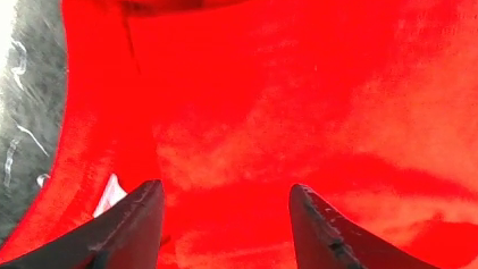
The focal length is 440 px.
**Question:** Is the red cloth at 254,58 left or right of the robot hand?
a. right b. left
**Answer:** a

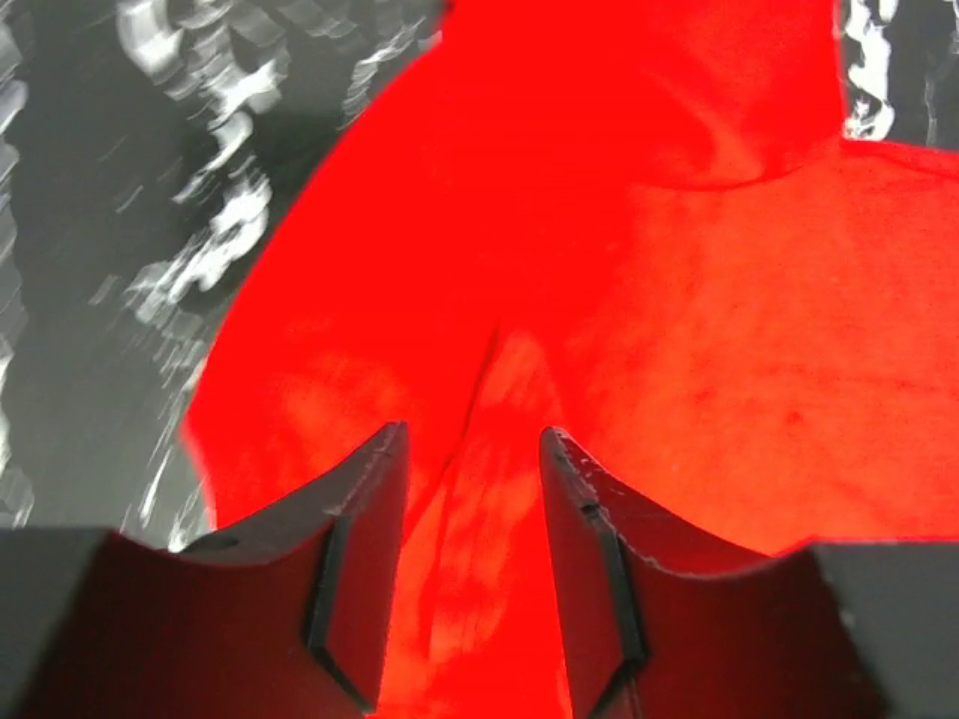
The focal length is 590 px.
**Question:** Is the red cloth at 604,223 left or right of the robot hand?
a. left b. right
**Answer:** b

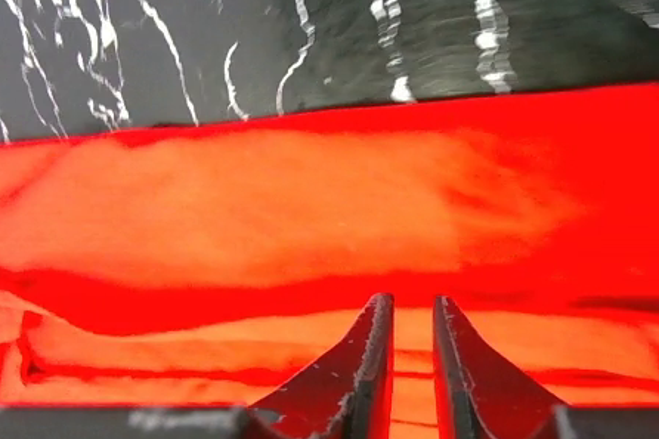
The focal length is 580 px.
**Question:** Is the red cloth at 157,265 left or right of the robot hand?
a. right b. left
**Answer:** b

